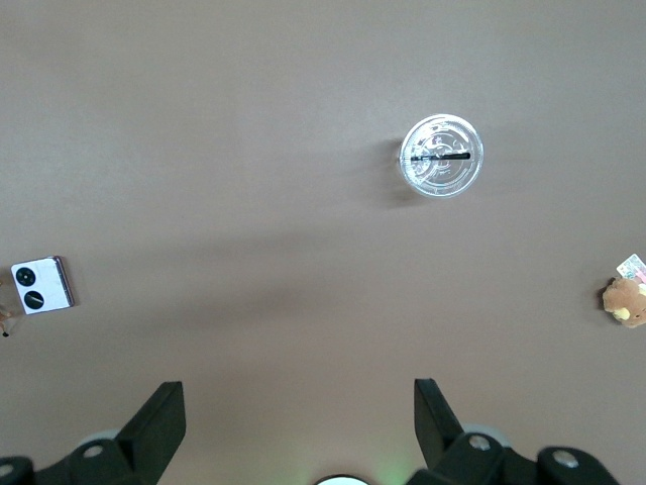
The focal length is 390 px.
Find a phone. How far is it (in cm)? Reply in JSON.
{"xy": [41, 280], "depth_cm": 61.9}
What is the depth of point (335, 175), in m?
0.598
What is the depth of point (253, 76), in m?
0.573
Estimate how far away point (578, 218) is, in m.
0.605
